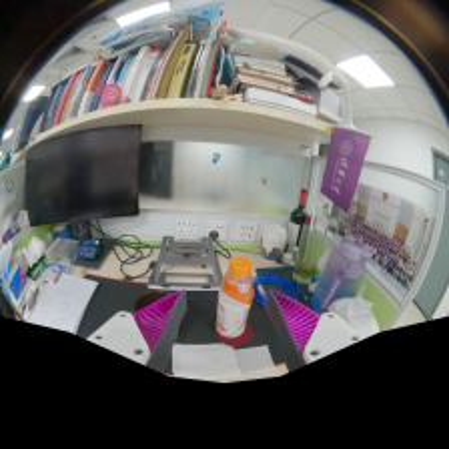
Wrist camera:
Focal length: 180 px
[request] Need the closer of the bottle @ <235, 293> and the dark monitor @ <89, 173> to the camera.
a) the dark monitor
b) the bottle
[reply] b
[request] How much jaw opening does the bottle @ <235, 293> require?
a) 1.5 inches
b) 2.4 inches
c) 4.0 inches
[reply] b
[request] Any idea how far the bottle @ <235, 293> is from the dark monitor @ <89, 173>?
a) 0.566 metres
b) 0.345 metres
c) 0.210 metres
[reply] a
